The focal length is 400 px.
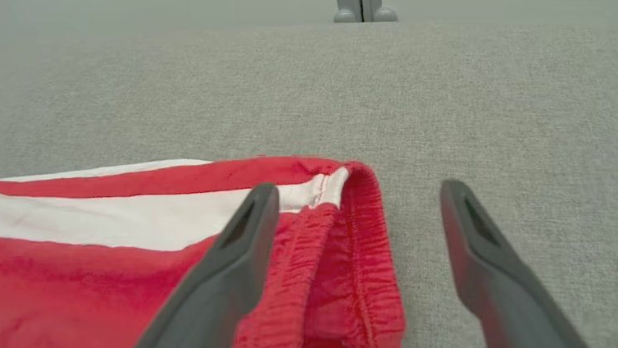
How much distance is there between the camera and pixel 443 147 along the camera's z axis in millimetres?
243

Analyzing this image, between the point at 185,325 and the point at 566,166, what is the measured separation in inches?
8.85

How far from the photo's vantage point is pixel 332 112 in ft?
0.930

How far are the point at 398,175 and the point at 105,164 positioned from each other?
0.664ft

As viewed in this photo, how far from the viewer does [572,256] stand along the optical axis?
0.185m

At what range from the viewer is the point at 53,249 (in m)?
0.225

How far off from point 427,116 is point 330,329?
0.160 meters

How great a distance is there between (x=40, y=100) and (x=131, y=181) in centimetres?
18.8

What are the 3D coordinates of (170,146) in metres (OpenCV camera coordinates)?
(-0.095, -0.019, 0.290)

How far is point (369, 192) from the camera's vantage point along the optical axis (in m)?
0.189

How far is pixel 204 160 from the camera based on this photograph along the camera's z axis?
272mm

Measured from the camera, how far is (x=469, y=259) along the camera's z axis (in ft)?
0.271

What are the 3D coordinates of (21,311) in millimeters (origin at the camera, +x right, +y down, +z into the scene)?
(-137, 66, 204)

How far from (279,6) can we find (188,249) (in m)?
0.588

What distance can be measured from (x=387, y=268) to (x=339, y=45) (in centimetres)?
23.6

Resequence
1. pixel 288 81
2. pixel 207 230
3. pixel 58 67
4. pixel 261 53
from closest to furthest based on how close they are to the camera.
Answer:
pixel 207 230
pixel 288 81
pixel 261 53
pixel 58 67

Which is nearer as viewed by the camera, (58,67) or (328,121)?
(328,121)

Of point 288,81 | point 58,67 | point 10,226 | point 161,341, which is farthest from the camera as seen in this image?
point 58,67

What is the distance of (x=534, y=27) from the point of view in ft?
1.054

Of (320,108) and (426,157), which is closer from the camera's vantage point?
(426,157)

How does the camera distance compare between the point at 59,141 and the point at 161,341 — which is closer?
the point at 161,341

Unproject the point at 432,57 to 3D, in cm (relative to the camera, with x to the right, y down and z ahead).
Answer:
(9.9, -9.3, 31.3)

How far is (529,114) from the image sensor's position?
0.249m
